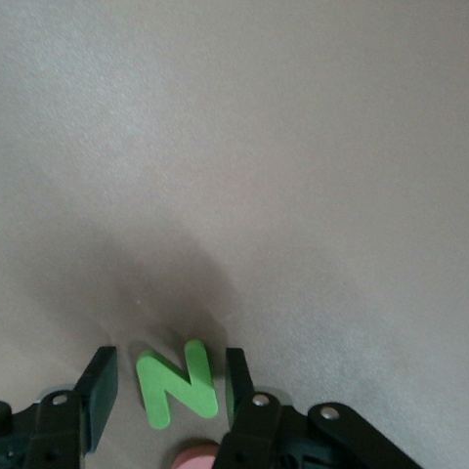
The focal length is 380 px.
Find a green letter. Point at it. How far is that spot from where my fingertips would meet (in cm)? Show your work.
Where the fingertips would meet: at (169, 381), depth ≈ 16.4 cm
Green letter: at (161, 378), depth ≈ 15.7 cm
Forward = object depth − fingertip depth = 15.7 − 16.4 = -0.7 cm
Right of the fingertips ≈ -0.3 cm
Down from the fingertips ≈ -0.4 cm
Straight-line distance = √(forward² + right² + down²) = √((-0.7)² + (-0.3)² + (-0.4)²) = 0.9 cm
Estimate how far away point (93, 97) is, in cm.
15.0
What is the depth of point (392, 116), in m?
0.156
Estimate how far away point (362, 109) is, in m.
0.155
